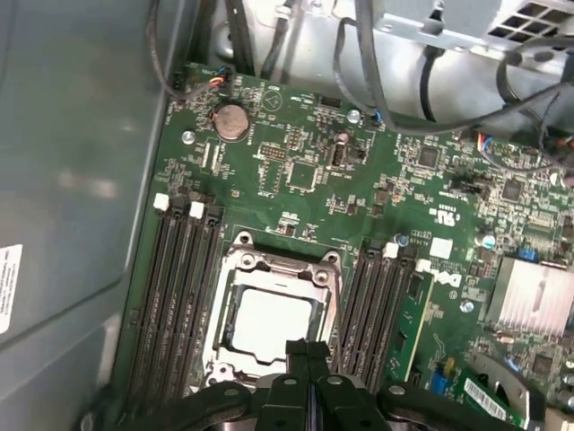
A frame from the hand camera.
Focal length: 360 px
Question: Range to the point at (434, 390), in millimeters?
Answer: 231 mm.

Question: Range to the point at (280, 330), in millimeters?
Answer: 221 mm.

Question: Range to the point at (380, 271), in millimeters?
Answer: 223 mm.

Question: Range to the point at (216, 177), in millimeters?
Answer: 221 mm.

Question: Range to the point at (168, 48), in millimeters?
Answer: 202 mm.

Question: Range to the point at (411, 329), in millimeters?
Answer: 205 mm.

